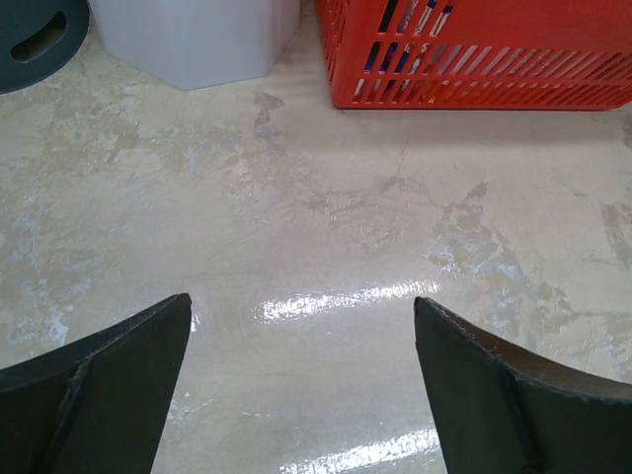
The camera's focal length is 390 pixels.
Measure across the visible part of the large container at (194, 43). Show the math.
Physical size ≈ 17.9 cm
Edges: (104, 44), (285, 44)
Size in pixels = 285 - 104 = 181 px
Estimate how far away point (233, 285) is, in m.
0.336
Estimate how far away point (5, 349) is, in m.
0.289
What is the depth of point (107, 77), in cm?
37.3
